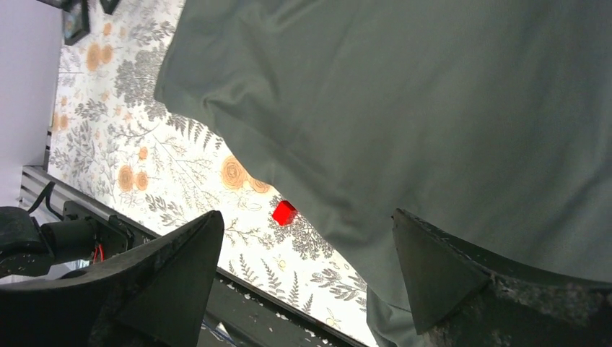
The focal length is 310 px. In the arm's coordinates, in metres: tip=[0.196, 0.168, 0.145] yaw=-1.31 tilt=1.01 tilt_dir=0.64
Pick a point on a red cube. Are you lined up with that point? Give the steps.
Red cube: pixel (286, 212)
Spot straight below the gripper: (387, 202)
Offset right in the picture ~ -0.098 m
Offset up in the picture ~ -0.012 m
Picture right, in the arm's axes = (cos(yaw), sin(yaw)) = (cos(-1.31), sin(-1.31)) = (0.258, -0.966)
Picture up, in the arm's axes = (-sin(yaw), cos(yaw)) = (0.966, 0.258)
Move = offset right * picture right + offset up * picture up = -0.098 * (0.258, -0.966) + (-0.012) * (0.966, 0.258) = (-0.037, 0.092) m
Goal = tip + move = (0.196, 0.168) + (-0.037, 0.092) = (0.159, 0.260) m
Length of the move = sqrt((-0.037)**2 + 0.092**2) = 0.099 m
Lined up (within 0.02 m)? 0.099 >= 0.02, so no
